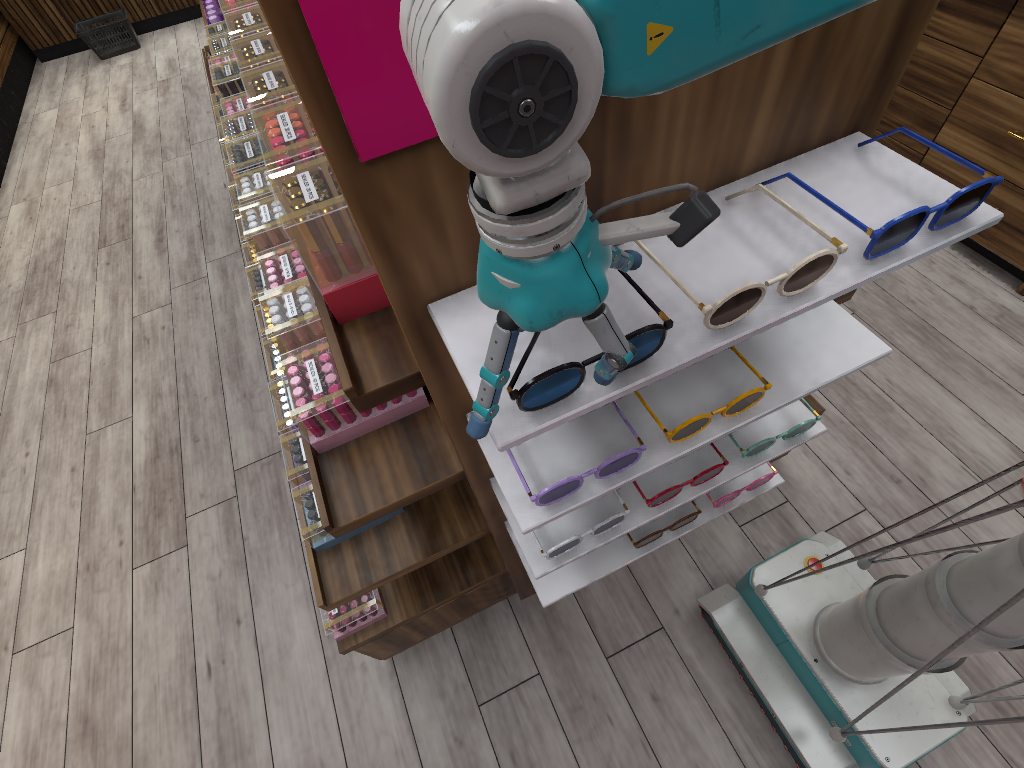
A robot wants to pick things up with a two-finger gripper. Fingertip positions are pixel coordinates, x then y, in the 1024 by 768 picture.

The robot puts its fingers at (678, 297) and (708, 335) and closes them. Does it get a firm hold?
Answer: No

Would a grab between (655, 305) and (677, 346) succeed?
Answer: No

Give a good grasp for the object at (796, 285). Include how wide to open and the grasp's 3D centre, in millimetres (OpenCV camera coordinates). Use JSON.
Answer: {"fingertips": [[756, 278], [784, 317]], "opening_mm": 46, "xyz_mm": [214, -72, 420]}

